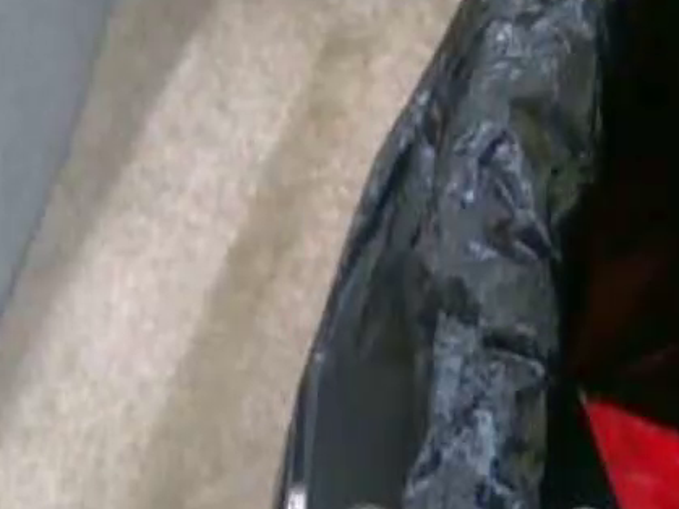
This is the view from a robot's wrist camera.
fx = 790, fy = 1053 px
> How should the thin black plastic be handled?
Gently, to avoid tearing it
> Where along the depth axis is the point at (85, 130), counting from the camera?
Maybe 64.8 centimeters.
> Estimate how far from the lens the liner @ (488, 279) is.
Close to 10.5 centimeters.
> How much more depth does the point at (277, 33) have than the point at (456, 334)?
Something like 58.2 centimeters.
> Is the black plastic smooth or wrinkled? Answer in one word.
Wrinkled
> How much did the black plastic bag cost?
The photo doesn't show a price, so I can't tell.
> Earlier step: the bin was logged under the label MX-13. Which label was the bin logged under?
It was MX-13
> Depth of the point at (114, 213) from the viewer?
Its depth is about 60.6 centimeters.
